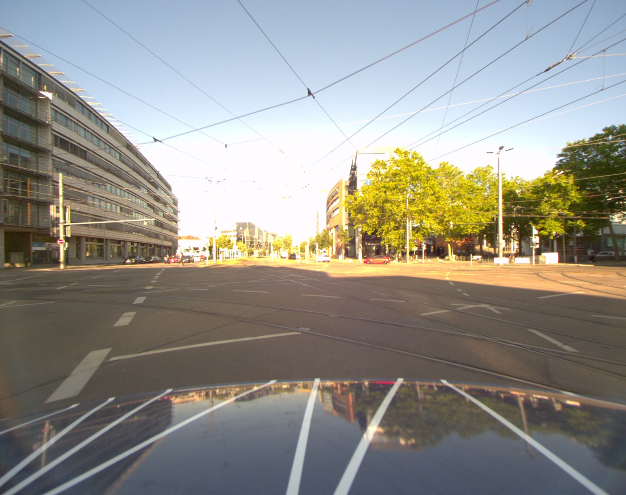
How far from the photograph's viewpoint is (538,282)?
13006 mm

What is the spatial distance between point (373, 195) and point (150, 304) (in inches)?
1569

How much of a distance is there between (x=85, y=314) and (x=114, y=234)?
153ft

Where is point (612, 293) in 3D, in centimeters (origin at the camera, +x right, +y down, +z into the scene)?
(1217, 186, 967)

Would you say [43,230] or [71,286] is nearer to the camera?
[71,286]

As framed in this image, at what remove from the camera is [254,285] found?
1314 cm

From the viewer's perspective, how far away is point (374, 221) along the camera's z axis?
4396 cm

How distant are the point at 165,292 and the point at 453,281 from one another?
1465 cm

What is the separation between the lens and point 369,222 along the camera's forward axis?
4645 cm

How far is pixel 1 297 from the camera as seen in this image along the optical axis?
9900 millimetres

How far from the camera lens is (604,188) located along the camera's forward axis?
40.8 metres

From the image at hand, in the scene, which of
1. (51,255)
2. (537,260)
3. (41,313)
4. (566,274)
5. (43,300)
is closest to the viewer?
(41,313)

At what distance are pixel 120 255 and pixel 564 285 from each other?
61.5 metres

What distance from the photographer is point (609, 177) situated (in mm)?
34718

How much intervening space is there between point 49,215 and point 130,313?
38227 mm

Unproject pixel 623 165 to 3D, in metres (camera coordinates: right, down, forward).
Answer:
(45.67, -11.96, 35.50)

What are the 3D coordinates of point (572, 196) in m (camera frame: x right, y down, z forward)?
(33.27, -6.43, 30.96)

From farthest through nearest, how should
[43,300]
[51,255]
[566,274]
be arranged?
[51,255] → [566,274] → [43,300]

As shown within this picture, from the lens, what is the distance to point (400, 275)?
17578 mm

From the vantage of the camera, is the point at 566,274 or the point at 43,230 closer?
the point at 566,274

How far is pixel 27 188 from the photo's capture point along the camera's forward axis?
3116cm

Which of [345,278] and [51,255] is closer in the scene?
[345,278]

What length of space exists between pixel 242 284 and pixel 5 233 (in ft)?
110
